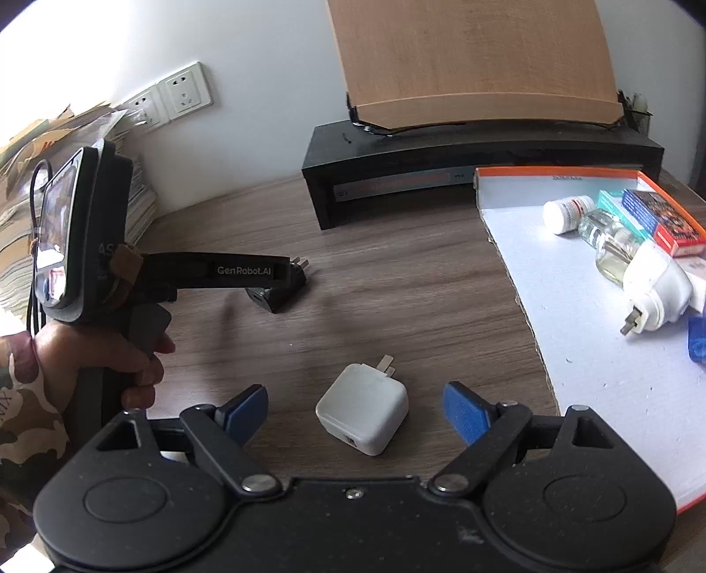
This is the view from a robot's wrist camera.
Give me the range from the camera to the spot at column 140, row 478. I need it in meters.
0.050 meters.
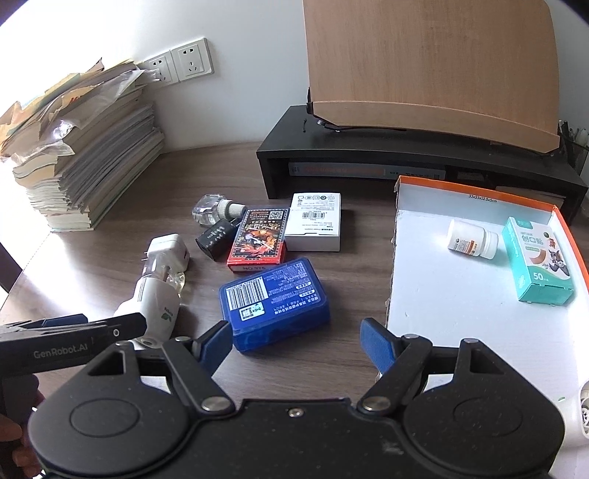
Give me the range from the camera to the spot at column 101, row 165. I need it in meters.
0.408 meters.
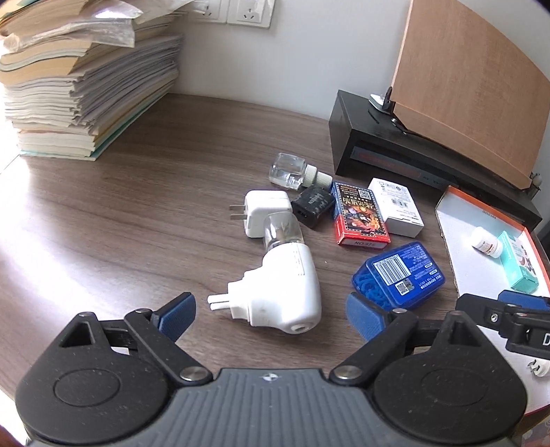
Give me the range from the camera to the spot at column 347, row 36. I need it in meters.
0.386 meters.
